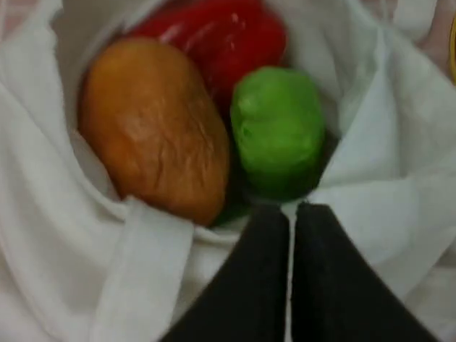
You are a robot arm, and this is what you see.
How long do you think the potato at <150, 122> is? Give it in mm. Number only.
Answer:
80
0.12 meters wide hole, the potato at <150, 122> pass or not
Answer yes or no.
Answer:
Yes
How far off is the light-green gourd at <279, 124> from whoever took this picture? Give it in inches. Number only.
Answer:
10.2
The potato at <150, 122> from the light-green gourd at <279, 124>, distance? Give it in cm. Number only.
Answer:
5.1
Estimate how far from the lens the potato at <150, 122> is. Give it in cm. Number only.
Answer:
24.4
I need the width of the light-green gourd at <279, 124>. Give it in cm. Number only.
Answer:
3.8
